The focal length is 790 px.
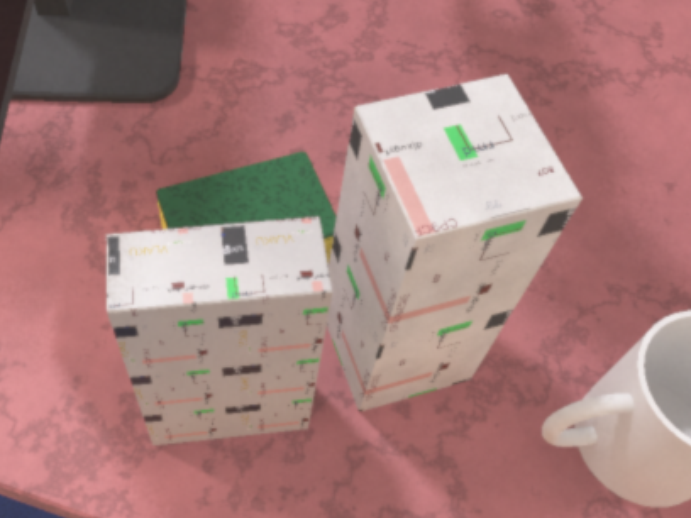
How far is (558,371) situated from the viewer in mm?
503

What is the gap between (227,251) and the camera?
12.85 inches

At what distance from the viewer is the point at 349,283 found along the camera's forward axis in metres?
0.423

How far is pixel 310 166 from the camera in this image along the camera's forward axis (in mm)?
517

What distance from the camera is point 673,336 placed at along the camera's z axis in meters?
0.449

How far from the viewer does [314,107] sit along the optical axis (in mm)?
597

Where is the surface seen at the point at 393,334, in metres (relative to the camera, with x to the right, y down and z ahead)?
(0.023, 0.037, 0.387)

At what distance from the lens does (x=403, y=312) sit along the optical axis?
1.207ft

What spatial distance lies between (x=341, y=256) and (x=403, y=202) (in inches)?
4.44

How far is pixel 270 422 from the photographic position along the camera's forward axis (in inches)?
17.55

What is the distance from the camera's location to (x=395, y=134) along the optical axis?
33.7 cm

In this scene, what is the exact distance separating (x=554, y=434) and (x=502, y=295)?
9.2 cm

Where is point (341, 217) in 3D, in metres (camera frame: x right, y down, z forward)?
(-0.002, -0.021, 0.407)

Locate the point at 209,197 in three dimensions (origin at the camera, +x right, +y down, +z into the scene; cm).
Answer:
(-8.7, -3.9, 49.6)
